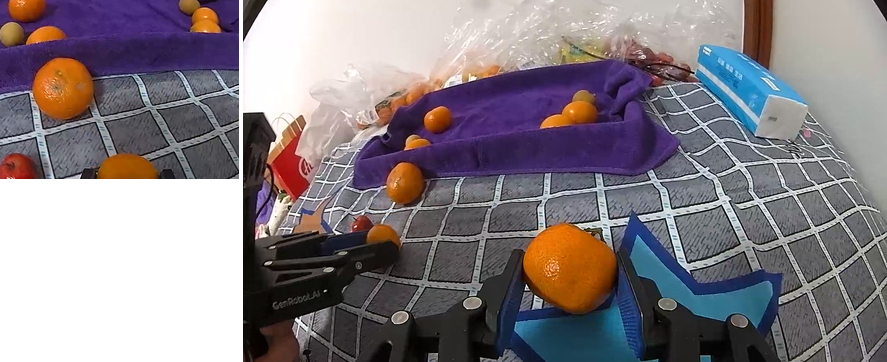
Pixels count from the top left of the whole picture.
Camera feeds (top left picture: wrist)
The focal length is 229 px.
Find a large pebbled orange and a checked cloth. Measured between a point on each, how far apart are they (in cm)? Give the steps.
Large pebbled orange: at (62, 86), depth ≈ 13.6 cm
Checked cloth: at (205, 119), depth ≈ 17.3 cm
Gap in the image plane ≈ 10.4 cm
Depth gap = 17.3 − 13.6 = 3.7 cm
Total distance = √(gap in the image plane² + depth gap²) = √(10.4² + 3.7²) = 11.0 cm
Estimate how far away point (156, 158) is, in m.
0.146
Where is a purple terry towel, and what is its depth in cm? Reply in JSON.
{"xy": [116, 53], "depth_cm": 17.1}
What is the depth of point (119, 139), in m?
0.152
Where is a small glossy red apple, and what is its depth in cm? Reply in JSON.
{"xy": [18, 174], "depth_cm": 10.9}
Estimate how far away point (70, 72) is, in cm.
14.0
